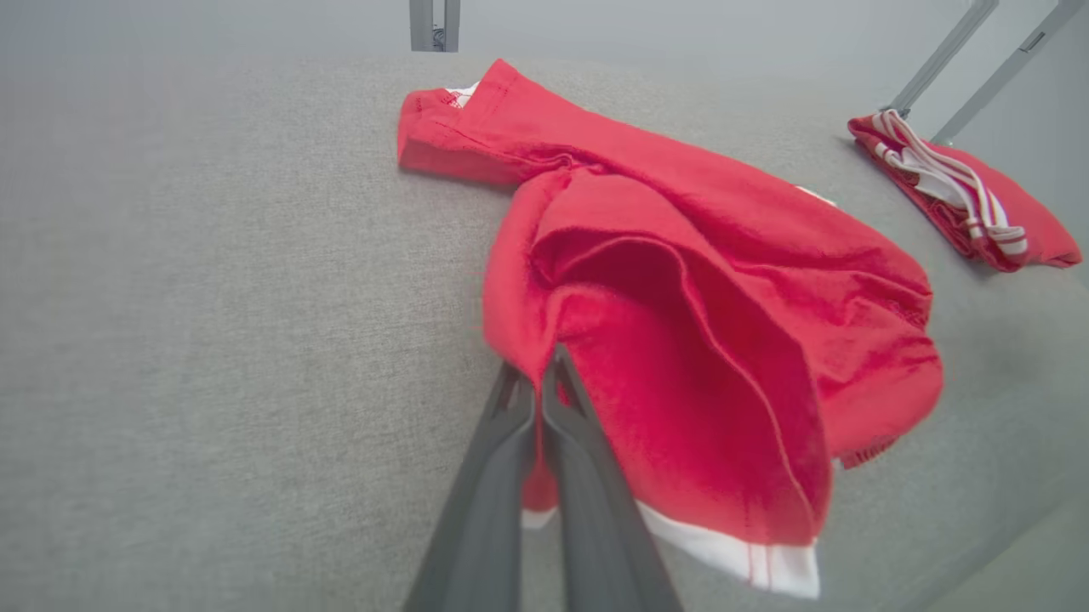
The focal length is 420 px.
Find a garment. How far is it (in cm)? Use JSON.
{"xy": [1004, 230], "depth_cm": 29.4}
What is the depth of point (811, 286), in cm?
21.6
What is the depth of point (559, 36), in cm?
66.4
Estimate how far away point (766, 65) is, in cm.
78.9
